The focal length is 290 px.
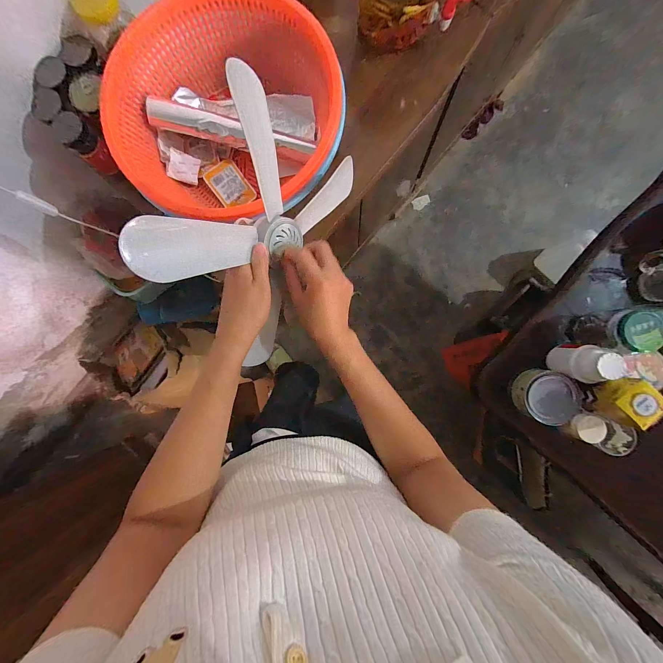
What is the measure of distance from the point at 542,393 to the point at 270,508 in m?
0.544

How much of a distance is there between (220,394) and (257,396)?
14.6 cm

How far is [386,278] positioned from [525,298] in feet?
1.889

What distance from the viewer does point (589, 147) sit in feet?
4.125

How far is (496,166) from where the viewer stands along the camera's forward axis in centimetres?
132.0

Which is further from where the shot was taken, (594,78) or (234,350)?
(594,78)

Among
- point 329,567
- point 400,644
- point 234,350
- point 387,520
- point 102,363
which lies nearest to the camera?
point 400,644

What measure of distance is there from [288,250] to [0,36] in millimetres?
659

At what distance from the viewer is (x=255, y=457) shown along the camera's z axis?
358 mm

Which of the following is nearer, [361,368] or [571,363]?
[361,368]

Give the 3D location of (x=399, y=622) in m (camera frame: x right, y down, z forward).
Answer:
(0.041, 0.176, 0.173)

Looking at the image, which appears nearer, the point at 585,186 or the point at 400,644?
the point at 400,644

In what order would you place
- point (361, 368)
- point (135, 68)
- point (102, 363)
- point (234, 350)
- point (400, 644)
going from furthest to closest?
point (102, 363) > point (135, 68) > point (361, 368) > point (234, 350) > point (400, 644)

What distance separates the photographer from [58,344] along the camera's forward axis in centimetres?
101.5

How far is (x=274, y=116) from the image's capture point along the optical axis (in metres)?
0.577

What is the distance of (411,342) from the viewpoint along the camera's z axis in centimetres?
131.2

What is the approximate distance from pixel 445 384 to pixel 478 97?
3.961 feet

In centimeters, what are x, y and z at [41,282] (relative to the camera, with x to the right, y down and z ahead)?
(-82.8, -14.0, 81.6)

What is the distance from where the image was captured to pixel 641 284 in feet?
1.914

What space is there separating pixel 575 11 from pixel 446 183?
0.748 metres

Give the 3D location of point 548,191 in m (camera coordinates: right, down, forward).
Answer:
(0.998, -0.643, 1.315)

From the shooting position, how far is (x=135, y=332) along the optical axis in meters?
1.179

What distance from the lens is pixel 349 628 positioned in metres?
0.172
